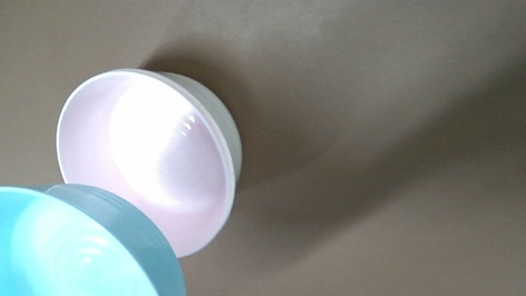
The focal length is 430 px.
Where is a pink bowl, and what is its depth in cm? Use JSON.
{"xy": [144, 149], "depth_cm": 29.4}
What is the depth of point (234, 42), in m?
0.25
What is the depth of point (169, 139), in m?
0.28
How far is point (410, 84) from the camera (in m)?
0.22
